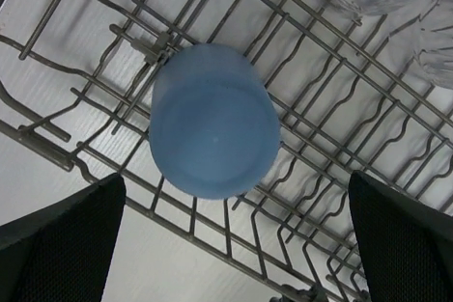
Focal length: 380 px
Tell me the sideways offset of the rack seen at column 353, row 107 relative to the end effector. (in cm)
right: 9.9 cm
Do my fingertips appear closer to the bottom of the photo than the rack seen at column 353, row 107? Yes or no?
yes
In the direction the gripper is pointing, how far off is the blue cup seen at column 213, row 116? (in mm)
about 33 mm
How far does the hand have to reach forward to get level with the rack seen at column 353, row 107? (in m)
about 0.137 m
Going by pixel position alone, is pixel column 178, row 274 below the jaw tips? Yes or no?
yes
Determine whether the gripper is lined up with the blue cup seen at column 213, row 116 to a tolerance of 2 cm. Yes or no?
yes
